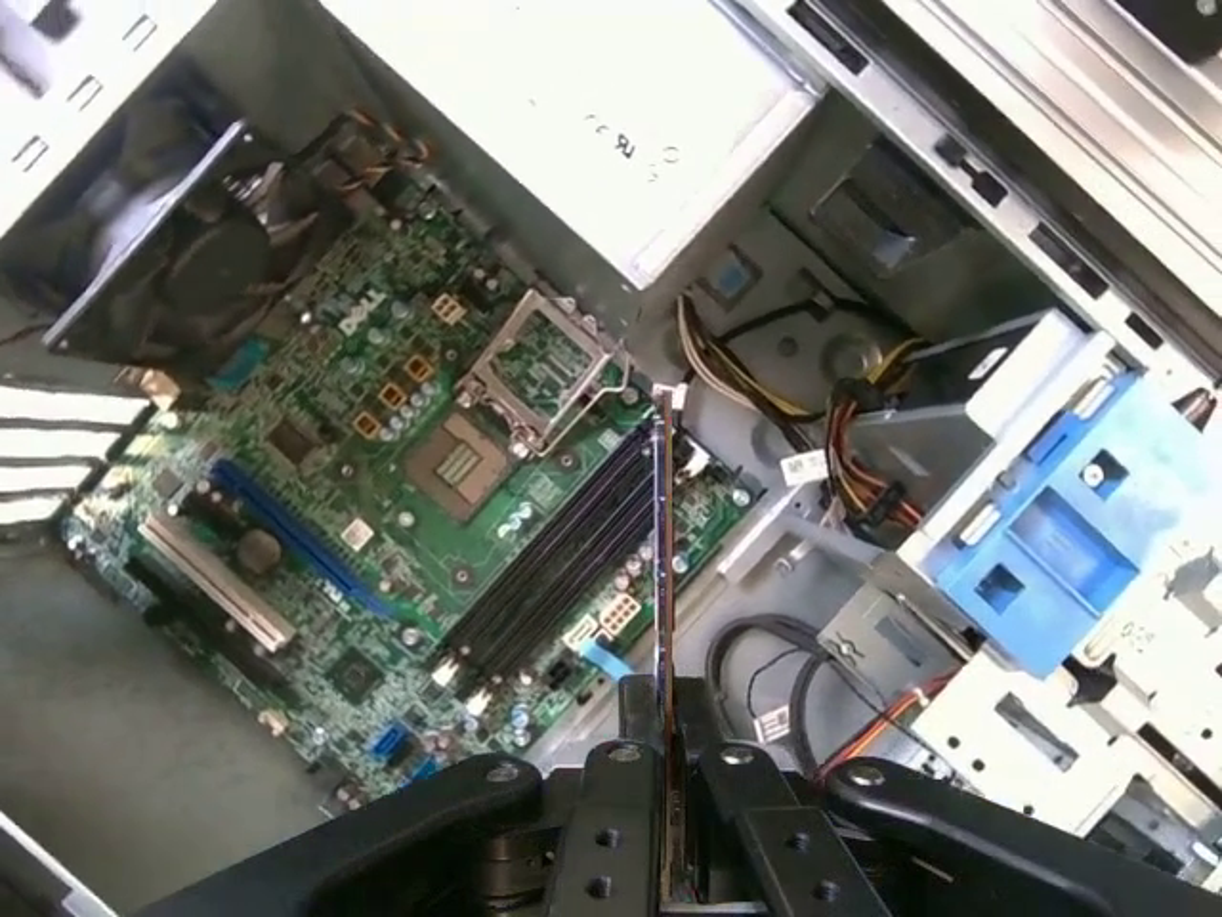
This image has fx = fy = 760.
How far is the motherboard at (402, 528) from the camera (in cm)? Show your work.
Physical size ≈ 24.9 cm
Edges: (236, 697), (599, 330)
Size in the image = √((599 - 236)² + (697 - 330)²) = 516 px
Distance = focal length × physical size / size in the image = 760 × 24.9 / 516 = 36.7 cm
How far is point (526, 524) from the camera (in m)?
0.362
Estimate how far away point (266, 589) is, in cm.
36.3
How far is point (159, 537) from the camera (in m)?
0.347
